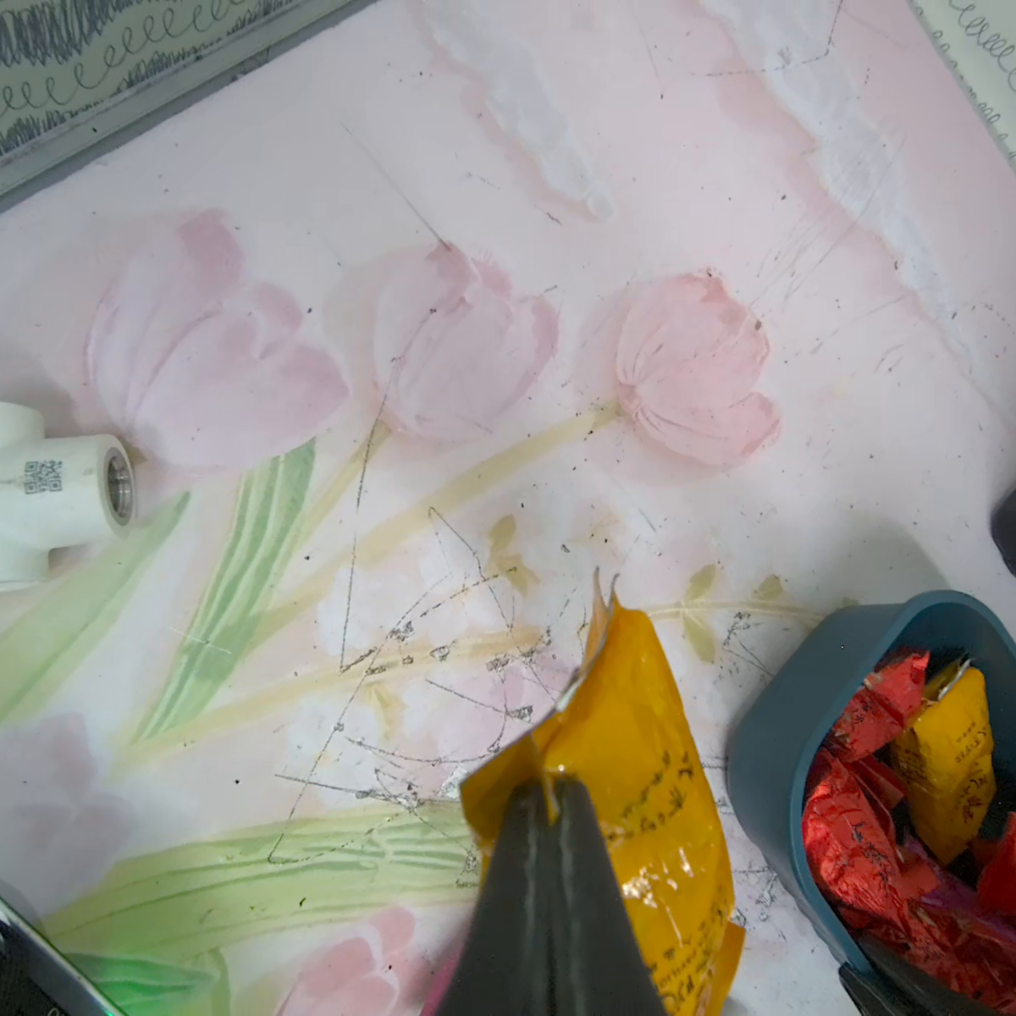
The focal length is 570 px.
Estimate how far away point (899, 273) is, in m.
0.39
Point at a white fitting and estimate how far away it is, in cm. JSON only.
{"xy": [17, 492], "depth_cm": 19.3}
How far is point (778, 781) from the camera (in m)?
0.25
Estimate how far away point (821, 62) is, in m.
0.39
